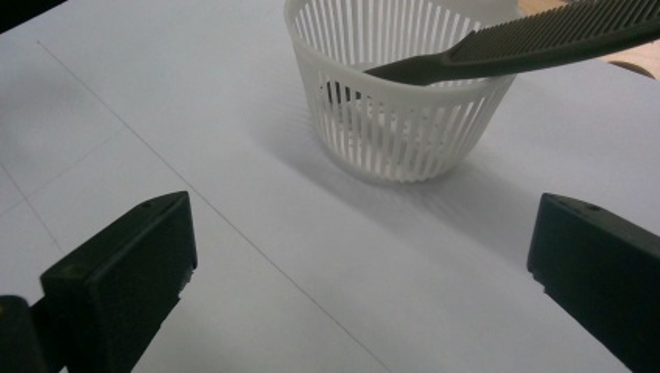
1. The surface at [293, 322] and the surface at [78, 44]: which is further from the camera? Answer in JSON.
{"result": "surface at [78, 44]"}
2. camera to the surface at [125, 258] distance pls
[cm] Answer in JSON.
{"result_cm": 6.3}
3. Compare the depth of the surface at [414, 288] and the surface at [226, 174]. Which is farther? Answer in JSON.
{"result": "surface at [226, 174]"}
4. does the camera sit more than 40 cm from the surface at [386, 19]
Answer in JSON.
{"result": false}
